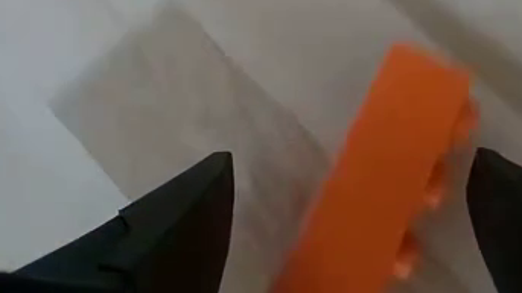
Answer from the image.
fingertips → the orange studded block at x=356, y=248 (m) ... 0.015
